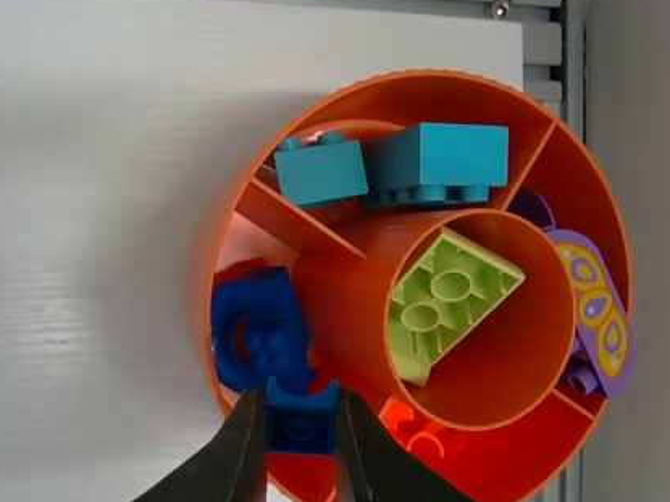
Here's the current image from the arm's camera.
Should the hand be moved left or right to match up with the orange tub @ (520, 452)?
right
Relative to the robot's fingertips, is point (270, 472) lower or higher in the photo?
lower
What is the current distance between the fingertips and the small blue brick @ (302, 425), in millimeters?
15 mm
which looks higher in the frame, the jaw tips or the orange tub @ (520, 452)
the jaw tips
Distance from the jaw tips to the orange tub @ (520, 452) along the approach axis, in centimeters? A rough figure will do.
3 cm
